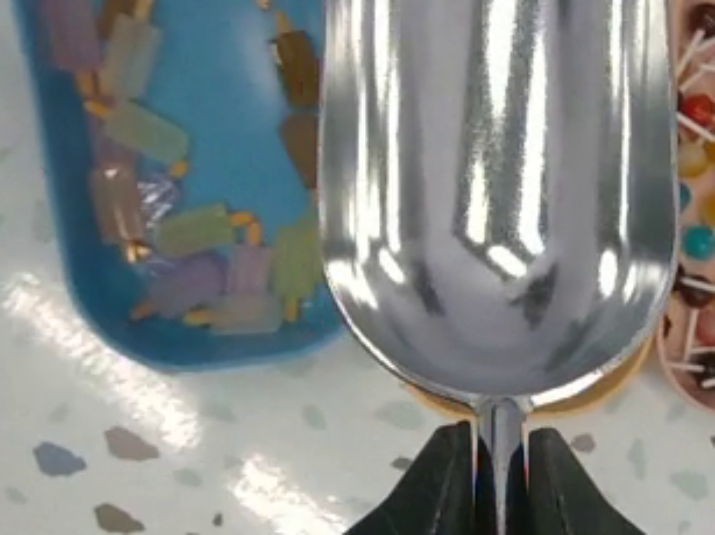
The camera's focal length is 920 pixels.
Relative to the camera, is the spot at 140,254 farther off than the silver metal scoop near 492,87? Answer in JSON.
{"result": true}
